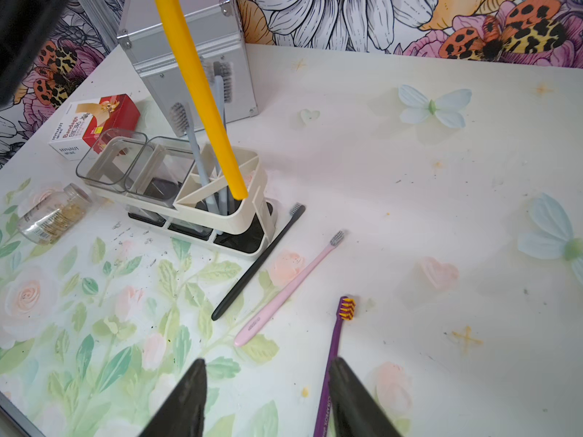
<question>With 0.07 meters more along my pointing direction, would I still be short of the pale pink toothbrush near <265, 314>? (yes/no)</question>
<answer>yes</answer>
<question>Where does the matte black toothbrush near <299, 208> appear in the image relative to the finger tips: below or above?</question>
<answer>In the image, the matte black toothbrush near <299, 208> is above the finger tips.</answer>
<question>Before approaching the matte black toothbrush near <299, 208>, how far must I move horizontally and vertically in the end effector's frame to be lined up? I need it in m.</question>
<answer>To line the gripper up with the matte black toothbrush near <299, 208> in its own frame, it should move 0.043 meters to the right and 0.044 meters down.</answer>
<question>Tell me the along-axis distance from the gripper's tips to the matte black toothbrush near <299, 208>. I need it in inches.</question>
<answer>The matte black toothbrush near <299, 208> is 10.2 inches ahead.</answer>
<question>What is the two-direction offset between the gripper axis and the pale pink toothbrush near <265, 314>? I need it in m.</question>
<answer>To line the gripper up with the pale pink toothbrush near <265, 314> in its own frame, it should move 0.004 meters to the left and 0.132 meters down.</answer>
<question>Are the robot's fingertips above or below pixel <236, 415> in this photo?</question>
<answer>The robot's fingertips appear above pixel <236, 415> in the photo.</answer>
